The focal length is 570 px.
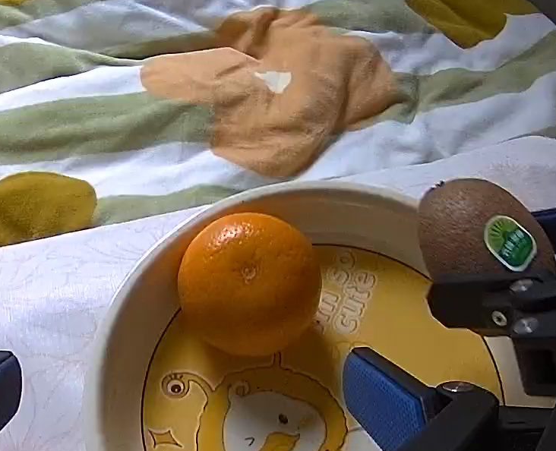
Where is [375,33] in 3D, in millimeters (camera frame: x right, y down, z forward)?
(126, -234, 666)

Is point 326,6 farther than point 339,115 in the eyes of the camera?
Yes

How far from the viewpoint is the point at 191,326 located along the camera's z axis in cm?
22.7

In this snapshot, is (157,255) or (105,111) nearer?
(157,255)

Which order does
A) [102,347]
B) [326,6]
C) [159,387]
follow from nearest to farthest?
1. [102,347]
2. [159,387]
3. [326,6]

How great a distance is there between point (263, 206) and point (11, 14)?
0.567 m

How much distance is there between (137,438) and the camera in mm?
210

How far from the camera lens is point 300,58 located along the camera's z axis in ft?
2.081

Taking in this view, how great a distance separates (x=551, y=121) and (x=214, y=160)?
0.381 m

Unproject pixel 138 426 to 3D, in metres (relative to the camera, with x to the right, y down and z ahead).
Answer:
(-0.055, 0.082, 0.215)

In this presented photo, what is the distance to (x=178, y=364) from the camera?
0.238 m

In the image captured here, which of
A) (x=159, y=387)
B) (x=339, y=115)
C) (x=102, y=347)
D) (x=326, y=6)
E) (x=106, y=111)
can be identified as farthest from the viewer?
(x=326, y=6)

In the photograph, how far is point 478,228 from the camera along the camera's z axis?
196mm

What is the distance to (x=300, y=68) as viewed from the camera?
623 millimetres

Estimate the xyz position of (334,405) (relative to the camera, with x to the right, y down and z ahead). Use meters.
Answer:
(0.026, 0.077, 0.235)

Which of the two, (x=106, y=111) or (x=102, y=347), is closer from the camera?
(x=102, y=347)

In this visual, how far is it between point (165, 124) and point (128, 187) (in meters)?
0.081

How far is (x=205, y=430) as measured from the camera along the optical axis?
22.3 cm

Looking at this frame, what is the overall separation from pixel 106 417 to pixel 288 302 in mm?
82

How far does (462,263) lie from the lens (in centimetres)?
19.6

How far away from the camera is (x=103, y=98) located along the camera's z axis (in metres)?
0.562

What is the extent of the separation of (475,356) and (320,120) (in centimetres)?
38.4

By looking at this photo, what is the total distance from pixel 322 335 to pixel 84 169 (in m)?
0.357
